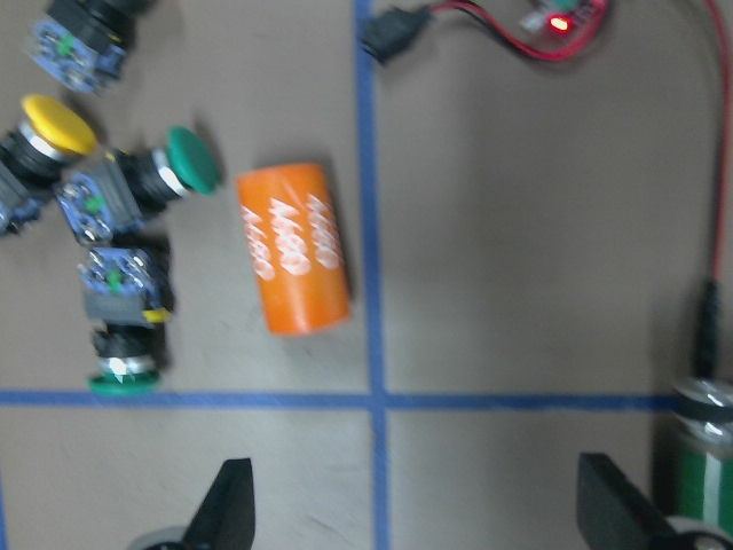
Camera's view: is rightward or leftward the way to push the green-capped push button near column 191, row 160 so it ends up touching the yellow button near column 52, row 119?
A. leftward B. rightward
A.
Would the green-capped push button near column 191, row 160 be in the half of this photo touching the neighbouring image if the neighbour went on the right?
A. yes B. no
B.
To put the yellow button near column 52, row 119 dead centre, is aiming the camera a bit more to the left the correct fix?
A. yes B. no
A.
